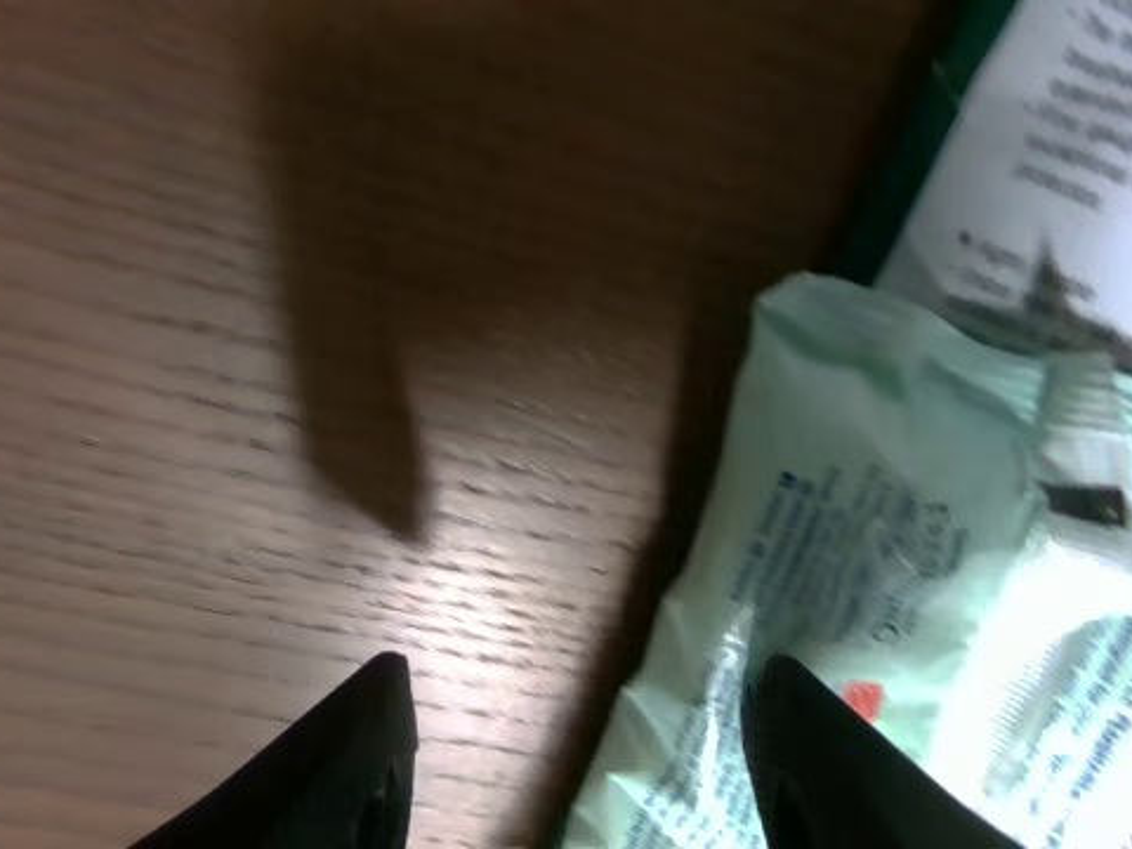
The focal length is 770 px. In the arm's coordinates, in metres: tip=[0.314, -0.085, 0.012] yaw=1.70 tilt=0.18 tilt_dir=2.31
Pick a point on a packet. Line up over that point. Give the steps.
Packet: pixel (1055, 628)
Going straight down, the gripper lands at: (549, 596)
Offset right in the picture ≈ 0.053 m
Offset up in the picture ≈ 0.015 m, ignoring height (the point only appears below the landing spot because of the viewpoint)
Picture right, in the arm's axes = (cos(yaw), sin(yaw)) = (cos(1.70), sin(1.70)) = (-0.129, 0.992)
Picture up, in the arm's axes = (-sin(yaw), cos(yaw)) = (-0.992, -0.129)
Move = offset right · picture right + offset up · picture up = 0.053 · (-0.129, 0.992) + 0.015 · (-0.992, -0.129) = (-0.022, 0.051) m
Goal = tip + move = (0.314, -0.085) + (-0.022, 0.051) = (0.292, -0.034) m
Distance to move = √((-0.022)² + 0.051²) = 0.056 m
Lined up before the move (within 0.02 m)? 0.056 ≥ 0.02, so no
